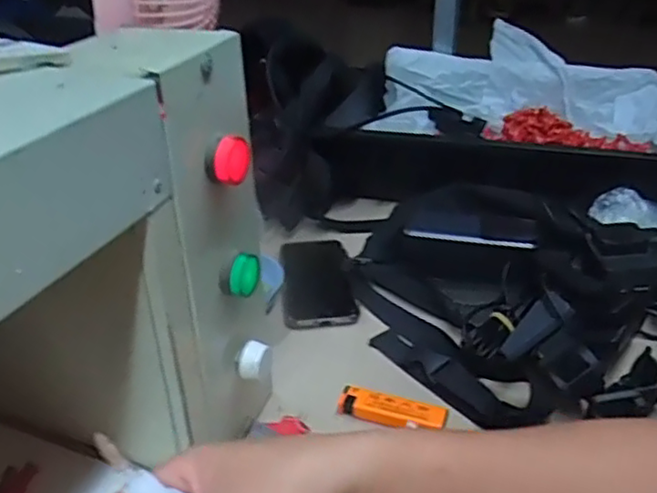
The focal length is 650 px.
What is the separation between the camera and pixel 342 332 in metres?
0.576

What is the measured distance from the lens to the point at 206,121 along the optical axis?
0.350m

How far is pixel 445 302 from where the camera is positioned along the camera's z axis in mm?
594

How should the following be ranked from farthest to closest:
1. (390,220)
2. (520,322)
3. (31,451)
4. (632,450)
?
1. (390,220)
2. (520,322)
3. (31,451)
4. (632,450)

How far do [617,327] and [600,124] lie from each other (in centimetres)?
45.8

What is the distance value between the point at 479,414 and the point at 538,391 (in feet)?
0.154

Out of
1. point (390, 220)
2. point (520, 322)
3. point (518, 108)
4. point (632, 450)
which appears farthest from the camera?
point (518, 108)

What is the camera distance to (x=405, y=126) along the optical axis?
969 millimetres

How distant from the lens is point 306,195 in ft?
2.471

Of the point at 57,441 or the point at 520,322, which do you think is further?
the point at 520,322

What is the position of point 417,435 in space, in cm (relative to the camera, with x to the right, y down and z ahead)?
(4.6, 9.8, 33.7)

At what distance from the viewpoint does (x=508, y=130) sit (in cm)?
88.9

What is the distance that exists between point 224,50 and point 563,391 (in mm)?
338

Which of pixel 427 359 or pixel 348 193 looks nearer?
pixel 427 359

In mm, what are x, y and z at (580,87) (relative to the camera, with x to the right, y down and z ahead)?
(357, -226, 903)

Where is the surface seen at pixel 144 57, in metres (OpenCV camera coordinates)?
(-0.096, -0.098, 0.335)

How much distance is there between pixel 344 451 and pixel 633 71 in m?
0.774

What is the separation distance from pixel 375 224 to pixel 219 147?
1.344 ft

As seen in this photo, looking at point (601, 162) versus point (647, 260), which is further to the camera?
point (601, 162)

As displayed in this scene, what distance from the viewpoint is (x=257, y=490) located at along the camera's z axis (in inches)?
11.86

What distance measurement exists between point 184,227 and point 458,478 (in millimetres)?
192

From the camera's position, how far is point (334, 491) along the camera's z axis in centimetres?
30.8

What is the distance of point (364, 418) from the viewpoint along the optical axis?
48.7 cm
